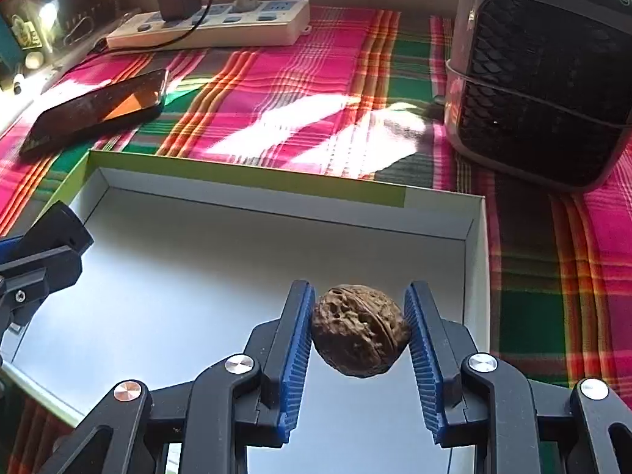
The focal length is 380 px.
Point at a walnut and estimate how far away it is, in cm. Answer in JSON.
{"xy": [359, 329], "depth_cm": 10.3}
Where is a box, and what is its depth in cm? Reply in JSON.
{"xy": [197, 255], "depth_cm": 18.9}
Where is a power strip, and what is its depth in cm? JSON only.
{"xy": [275, 23], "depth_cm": 33.7}
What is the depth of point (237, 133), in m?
0.259
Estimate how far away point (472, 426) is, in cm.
6.5
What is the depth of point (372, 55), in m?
0.338
